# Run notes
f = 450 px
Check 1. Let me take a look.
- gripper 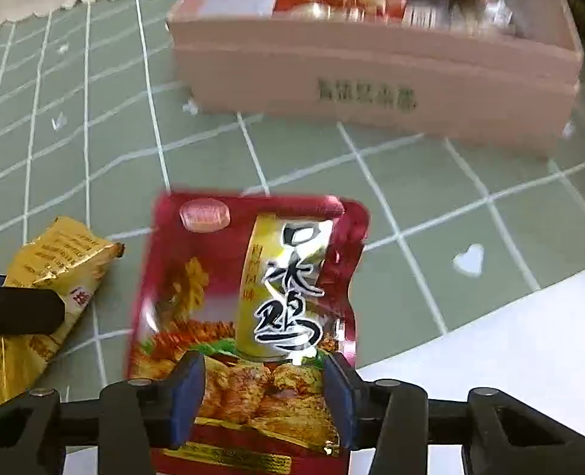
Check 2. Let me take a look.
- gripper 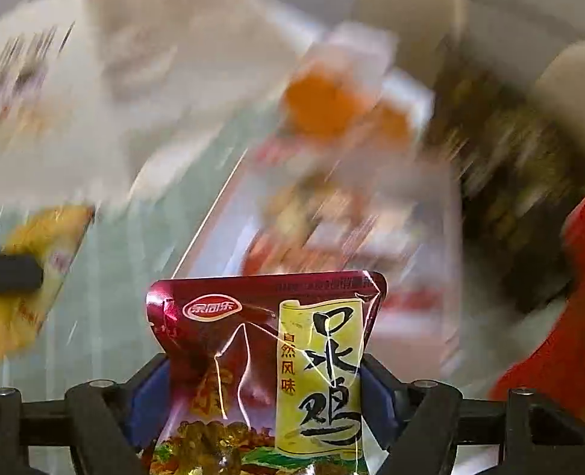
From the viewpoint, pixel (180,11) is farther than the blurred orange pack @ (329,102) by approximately 179 millimeters.
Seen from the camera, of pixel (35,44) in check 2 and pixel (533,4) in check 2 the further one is pixel (533,4) in check 2.
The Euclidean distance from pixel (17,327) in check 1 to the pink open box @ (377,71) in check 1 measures 187 millimeters.
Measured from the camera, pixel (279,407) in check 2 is 120 millimeters away.
